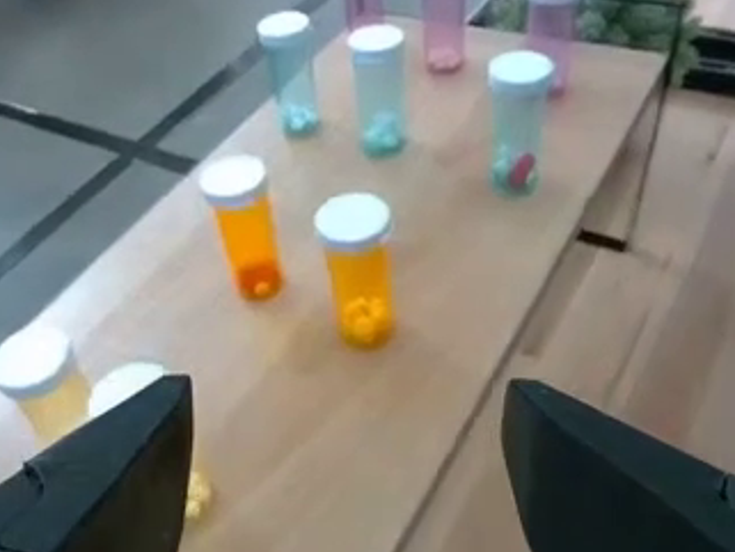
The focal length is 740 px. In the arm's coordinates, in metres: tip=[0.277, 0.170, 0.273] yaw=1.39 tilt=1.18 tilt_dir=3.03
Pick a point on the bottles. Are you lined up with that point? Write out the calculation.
Bottles: pixel (358, 266)
Where the gripper would land, going straight down: below the picture
Error right in the picture ~ -0.003 m
Error up in the picture ~ 0.137 m
Picture right, in the arm's axes = (cos(yaw), sin(yaw)) = (cos(1.39), sin(1.39)) = (0.180, 0.984)
Picture up, in the arm's axes = (-sin(yaw), cos(yaw)) = (-0.984, 0.180)
Move = error right * picture right + error up * picture up = -0.003 * (0.180, 0.984) + 0.137 * (-0.984, 0.180) = (-0.135, 0.022) m
Goal = tip + move = (0.277, 0.170) + (-0.135, 0.022) = (0.142, 0.192) m
Distance to move = sqrt((-0.135)**2 + 0.022**2) = 0.137 m
Lined up (within 0.02 m)? 0.137 >= 0.02, so no
